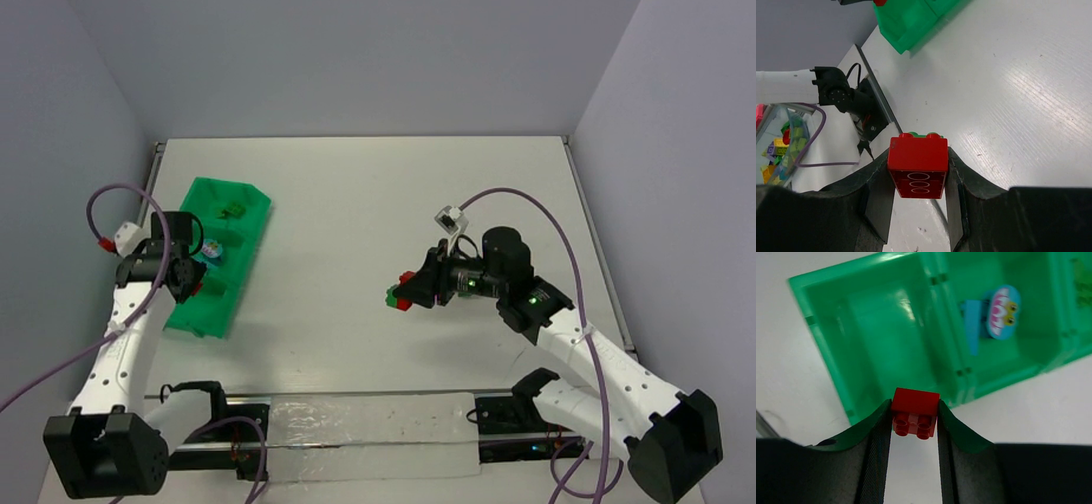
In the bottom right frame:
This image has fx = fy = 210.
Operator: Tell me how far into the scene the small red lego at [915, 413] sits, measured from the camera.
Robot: 0.129 m
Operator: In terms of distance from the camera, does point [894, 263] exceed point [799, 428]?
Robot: no
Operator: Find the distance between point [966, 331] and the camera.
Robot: 0.239 m
